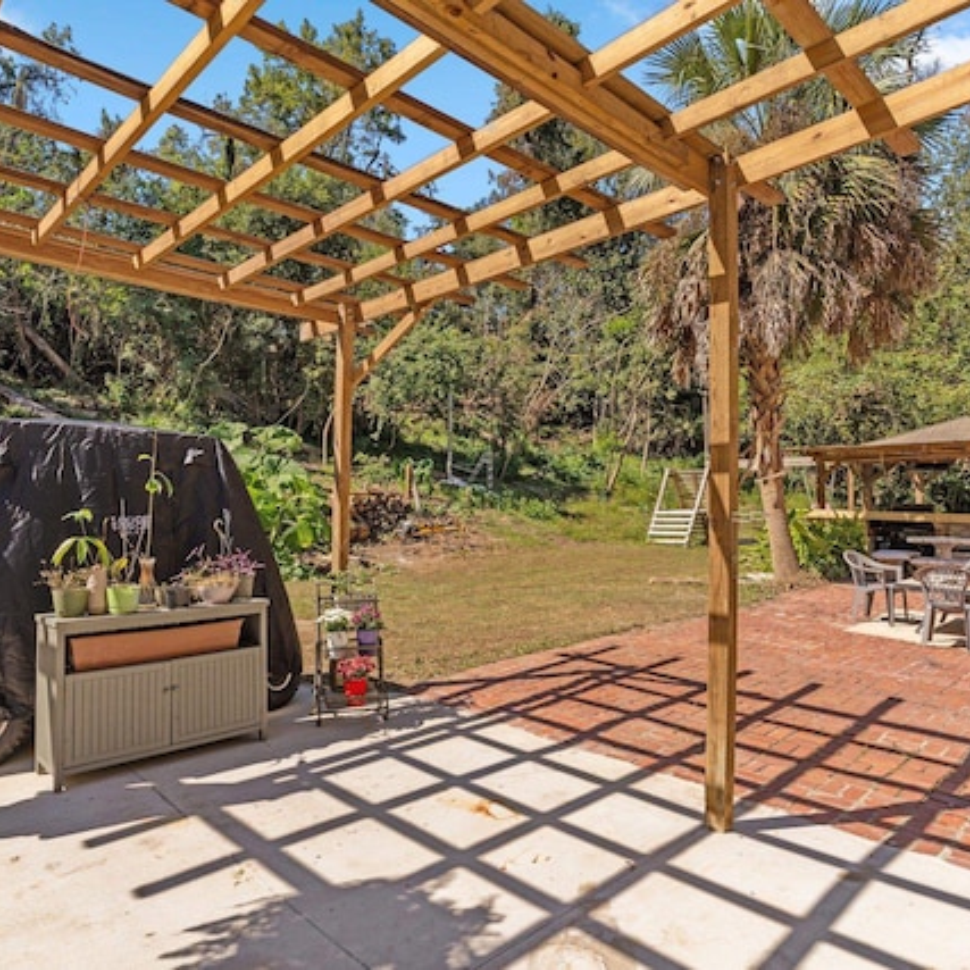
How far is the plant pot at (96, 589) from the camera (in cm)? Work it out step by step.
Opposite edges: (96, 564), (96, 615)
True size ≈ 24.1 cm
Size in pixels = 615 - 564 = 51 px
Focal length ≈ 710 px
Depth = focal length · true size / size in pixels = 710 · 24.1 / 51 = 335.5 cm
